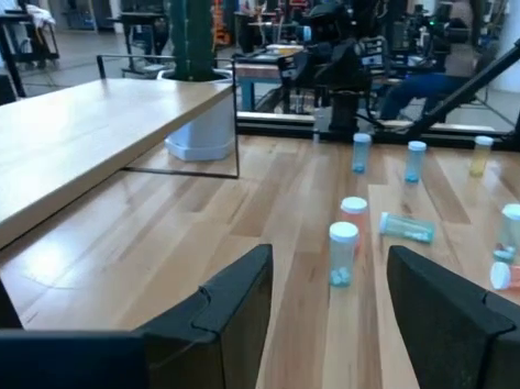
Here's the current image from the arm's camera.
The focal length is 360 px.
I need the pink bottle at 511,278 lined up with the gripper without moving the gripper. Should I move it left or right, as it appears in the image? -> left
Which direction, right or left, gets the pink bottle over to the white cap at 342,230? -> left
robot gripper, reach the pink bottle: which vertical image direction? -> down
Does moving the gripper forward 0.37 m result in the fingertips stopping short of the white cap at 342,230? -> Nope.
